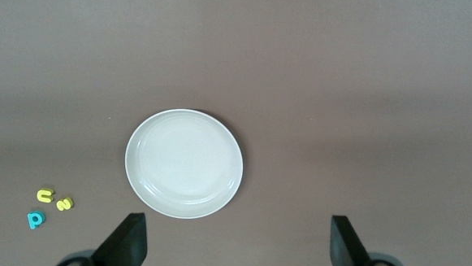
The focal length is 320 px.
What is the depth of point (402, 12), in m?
0.504
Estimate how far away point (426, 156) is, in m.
0.559
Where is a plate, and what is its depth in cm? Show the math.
Position in the image: (183, 157)
Edges: (125, 163), (242, 163)
Span in pixels = 242 - 125 = 117 px
True span: about 19.9 cm
Distance = focal length * true span / span in pixels = 320 * 19.9 / 117 = 54.4 cm
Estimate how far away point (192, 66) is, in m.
0.519
